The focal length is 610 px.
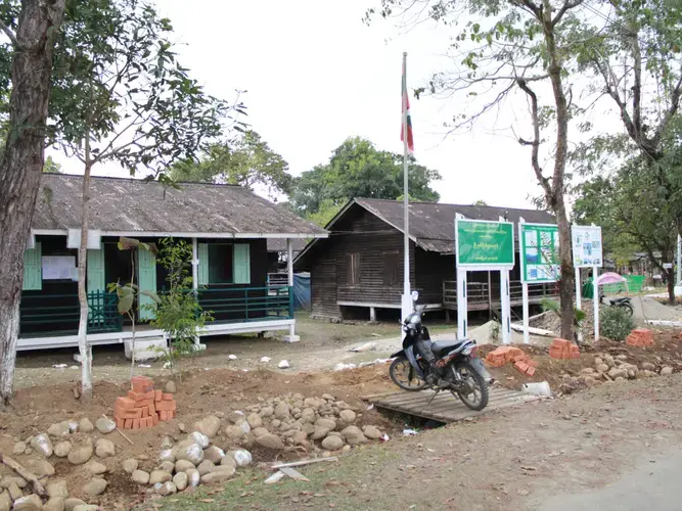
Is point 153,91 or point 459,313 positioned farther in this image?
point 459,313

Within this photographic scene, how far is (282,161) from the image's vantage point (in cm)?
3638

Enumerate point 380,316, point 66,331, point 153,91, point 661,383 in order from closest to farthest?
point 153,91 < point 661,383 < point 66,331 < point 380,316

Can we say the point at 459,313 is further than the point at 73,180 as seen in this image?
No

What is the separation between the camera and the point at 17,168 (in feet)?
19.9

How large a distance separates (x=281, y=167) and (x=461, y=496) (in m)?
32.9

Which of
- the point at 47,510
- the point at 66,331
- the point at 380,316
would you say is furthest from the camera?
the point at 380,316

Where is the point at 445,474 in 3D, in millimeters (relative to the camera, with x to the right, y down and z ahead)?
(865, 1819, 5097)

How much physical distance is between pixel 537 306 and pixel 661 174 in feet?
26.7

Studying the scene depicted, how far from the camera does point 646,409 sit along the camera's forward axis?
7466mm

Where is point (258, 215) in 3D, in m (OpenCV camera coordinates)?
(-2.21, -1.08, 16.39)

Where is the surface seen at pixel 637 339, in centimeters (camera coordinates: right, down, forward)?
(564, 160, 1168)

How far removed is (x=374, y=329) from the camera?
20234mm

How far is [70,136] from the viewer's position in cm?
631

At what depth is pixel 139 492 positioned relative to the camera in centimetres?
501

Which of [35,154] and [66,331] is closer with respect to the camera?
[35,154]

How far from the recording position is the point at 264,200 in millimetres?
18127

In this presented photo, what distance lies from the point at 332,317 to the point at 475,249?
1358 centimetres

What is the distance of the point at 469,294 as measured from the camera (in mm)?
21668

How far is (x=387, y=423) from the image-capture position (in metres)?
7.29

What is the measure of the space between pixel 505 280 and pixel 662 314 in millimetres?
14372

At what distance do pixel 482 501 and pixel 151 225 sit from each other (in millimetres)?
10864

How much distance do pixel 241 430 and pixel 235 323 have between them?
9.27 metres
